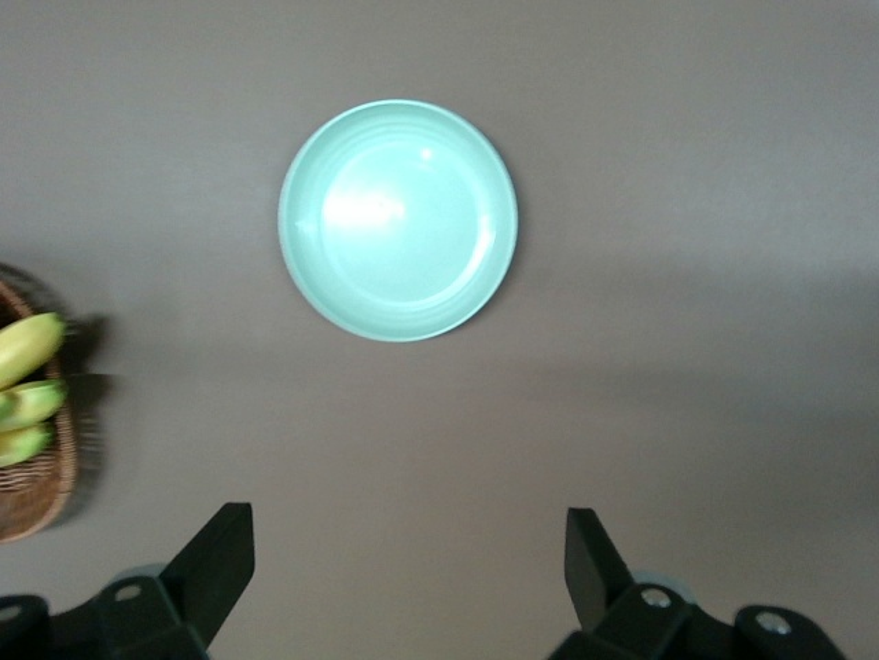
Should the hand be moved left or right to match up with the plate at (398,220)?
left
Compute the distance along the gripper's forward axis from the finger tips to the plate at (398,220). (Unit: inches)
approx. 12.4 inches
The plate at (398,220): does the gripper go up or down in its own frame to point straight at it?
up
